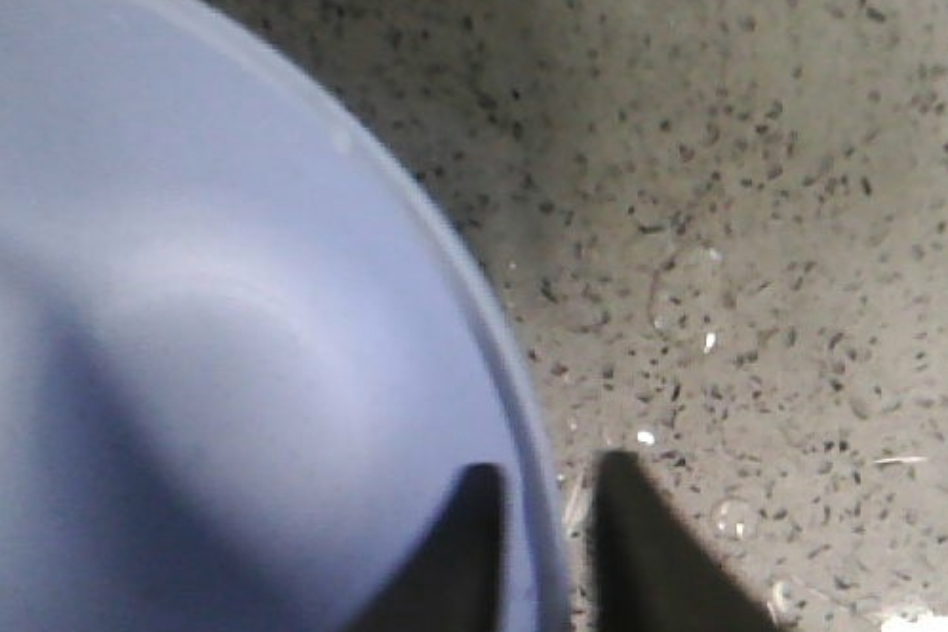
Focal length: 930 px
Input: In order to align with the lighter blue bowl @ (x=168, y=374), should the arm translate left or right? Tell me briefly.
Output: With the gripper as reference, the lighter blue bowl @ (x=168, y=374) sits to the left.
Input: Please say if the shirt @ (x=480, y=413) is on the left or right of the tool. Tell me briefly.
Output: I don't see any shirt in this image.
